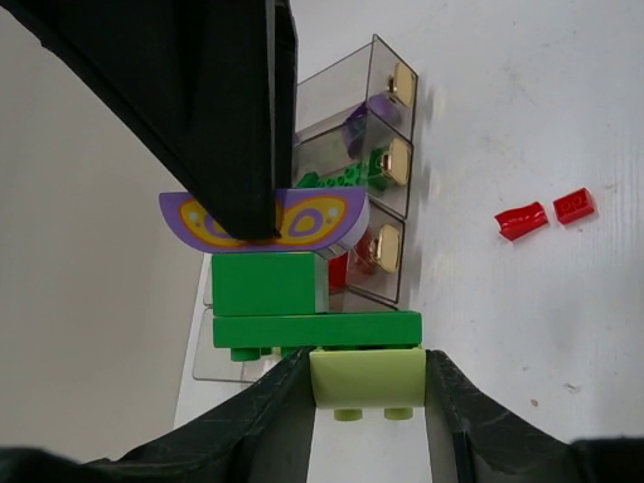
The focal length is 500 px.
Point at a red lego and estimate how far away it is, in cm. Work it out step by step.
Location: (574, 207)
Edge pixels: (555, 214), (591, 199)
Size in pixels = √((591 − 555)² + (214 − 199)²) = 39 px
Real size ≈ 2.6 cm
Depth = focal length × real size ÷ size in pixels = 500 × 2.6 ÷ 39 = 33.3 cm
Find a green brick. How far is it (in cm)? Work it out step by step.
Location: (377, 329)
Edge pixels: (213, 329), (421, 329)
Size in pixels = 421 − 213 = 208 px
Real size ≈ 6.3 cm
Depth = focal length × real size ÷ size in pixels = 500 × 6.3 ÷ 208 = 15.1 cm
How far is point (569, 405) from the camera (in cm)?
32.1
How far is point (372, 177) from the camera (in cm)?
43.4
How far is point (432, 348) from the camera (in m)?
0.402
